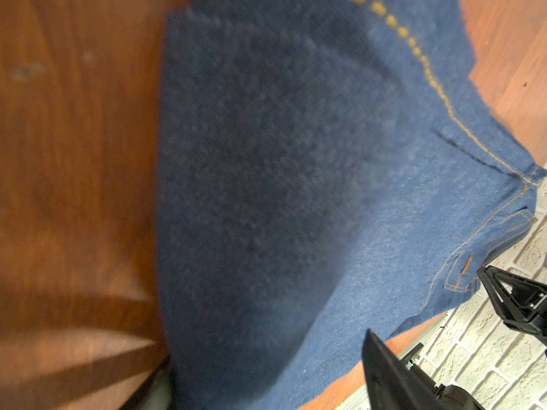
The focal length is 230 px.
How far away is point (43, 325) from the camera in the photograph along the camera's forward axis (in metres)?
0.062

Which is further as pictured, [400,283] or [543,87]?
[543,87]

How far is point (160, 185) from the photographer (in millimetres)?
64

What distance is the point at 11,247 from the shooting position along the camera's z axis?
0.052 metres

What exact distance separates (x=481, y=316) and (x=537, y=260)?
0.661 feet

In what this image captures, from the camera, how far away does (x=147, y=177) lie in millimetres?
62

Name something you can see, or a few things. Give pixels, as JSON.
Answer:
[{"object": "denim", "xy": [296, 178]}]

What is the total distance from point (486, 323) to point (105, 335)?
0.913m

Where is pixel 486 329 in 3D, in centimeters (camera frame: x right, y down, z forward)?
(61.7, 33.7, 63.3)

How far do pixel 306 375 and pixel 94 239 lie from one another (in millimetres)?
156

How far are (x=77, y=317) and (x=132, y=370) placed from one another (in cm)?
3.3

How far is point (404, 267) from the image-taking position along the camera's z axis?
5.92 inches

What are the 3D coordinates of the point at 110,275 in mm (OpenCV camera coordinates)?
(-46, 19, 66)

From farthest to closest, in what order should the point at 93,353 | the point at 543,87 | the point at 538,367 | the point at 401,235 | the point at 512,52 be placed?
1. the point at 538,367
2. the point at 543,87
3. the point at 512,52
4. the point at 401,235
5. the point at 93,353

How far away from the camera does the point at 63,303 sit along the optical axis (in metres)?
0.063

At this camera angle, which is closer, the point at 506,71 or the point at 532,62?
the point at 506,71

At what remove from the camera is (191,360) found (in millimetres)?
83

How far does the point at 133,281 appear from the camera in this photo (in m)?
0.071
